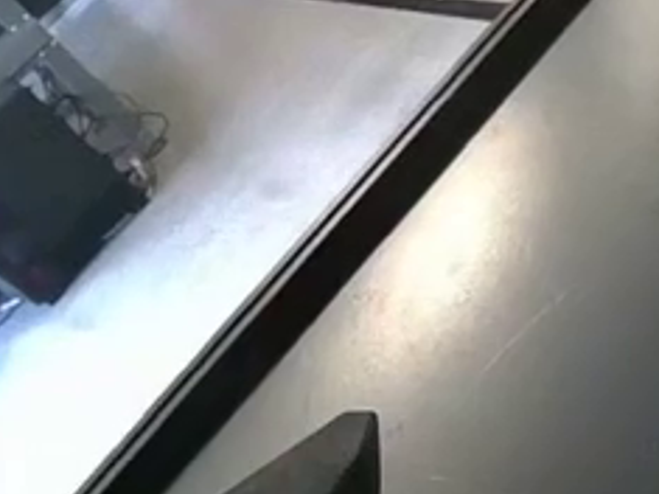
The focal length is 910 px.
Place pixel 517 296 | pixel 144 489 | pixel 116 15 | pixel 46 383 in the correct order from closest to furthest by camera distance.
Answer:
pixel 517 296 < pixel 144 489 < pixel 46 383 < pixel 116 15

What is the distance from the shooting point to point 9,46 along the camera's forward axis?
2980mm

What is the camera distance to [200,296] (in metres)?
2.481

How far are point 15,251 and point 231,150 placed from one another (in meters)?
0.700

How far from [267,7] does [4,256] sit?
1.414 metres

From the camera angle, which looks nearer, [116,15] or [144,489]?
[144,489]

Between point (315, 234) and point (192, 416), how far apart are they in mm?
124

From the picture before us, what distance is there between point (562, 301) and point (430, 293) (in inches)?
3.24

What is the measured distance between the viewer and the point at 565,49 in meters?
0.525

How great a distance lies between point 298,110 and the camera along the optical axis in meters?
2.869

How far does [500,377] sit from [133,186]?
8.985 ft

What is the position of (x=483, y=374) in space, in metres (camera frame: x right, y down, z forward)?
(0.069, 0.057, 0.396)

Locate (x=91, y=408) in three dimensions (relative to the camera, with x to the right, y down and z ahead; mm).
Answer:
(-596, 417, 2431)

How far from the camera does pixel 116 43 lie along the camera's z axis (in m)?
4.349

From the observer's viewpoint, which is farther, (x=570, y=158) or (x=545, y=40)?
(x=545, y=40)

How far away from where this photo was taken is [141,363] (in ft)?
7.996

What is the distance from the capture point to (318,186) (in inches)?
97.82

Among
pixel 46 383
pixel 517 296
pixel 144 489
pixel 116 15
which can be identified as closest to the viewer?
pixel 517 296

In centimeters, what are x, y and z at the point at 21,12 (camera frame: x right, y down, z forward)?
(-94.5, -72.9, 308.4)

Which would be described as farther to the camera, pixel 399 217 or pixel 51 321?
pixel 51 321

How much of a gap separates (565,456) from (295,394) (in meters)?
0.171

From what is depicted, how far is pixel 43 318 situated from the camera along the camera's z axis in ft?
9.688

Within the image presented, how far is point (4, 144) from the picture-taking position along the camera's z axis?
2866 mm
